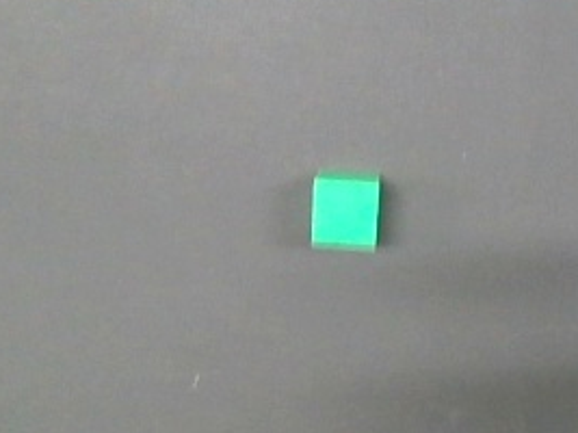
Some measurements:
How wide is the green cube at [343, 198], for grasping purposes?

approximately 0.036 m

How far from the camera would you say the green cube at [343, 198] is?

approximately 0.466 m

